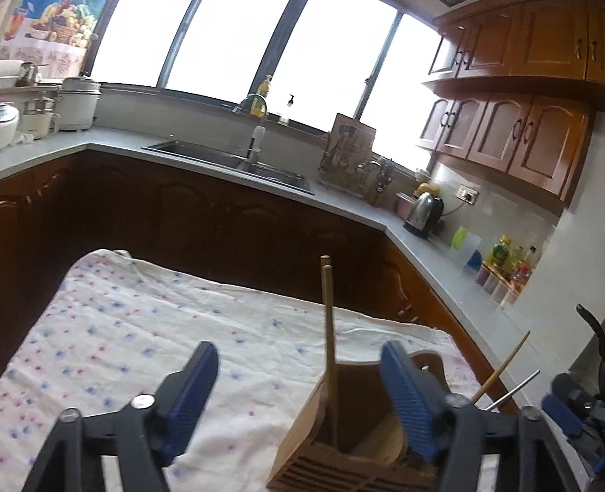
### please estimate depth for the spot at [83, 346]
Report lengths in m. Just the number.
0.256

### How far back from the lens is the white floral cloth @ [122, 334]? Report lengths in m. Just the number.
0.304

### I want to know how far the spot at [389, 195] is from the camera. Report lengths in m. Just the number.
1.728

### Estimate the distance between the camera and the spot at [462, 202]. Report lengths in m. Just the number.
1.531

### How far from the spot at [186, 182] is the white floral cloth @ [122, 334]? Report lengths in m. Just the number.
0.897

